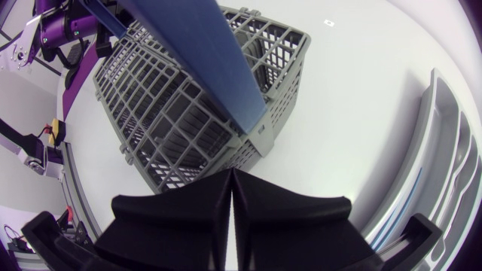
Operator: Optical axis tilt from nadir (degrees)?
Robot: 19
